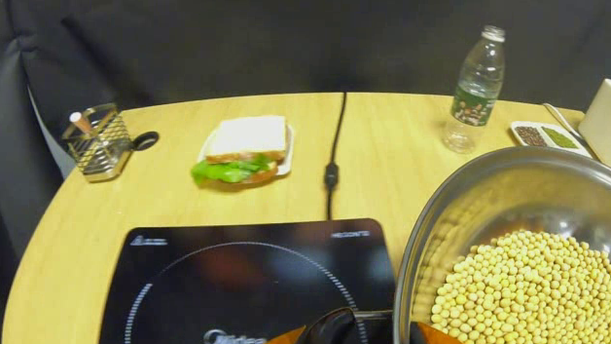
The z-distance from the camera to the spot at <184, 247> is 28.8 centimeters.
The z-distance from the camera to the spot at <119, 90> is 70.1 centimeters.
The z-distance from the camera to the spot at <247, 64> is 63.5 centimeters.
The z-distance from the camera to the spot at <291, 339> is 11.6 centimeters.
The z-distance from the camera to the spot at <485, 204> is 19.1 centimeters.
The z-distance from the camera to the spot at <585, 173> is 17.3 centimeters.
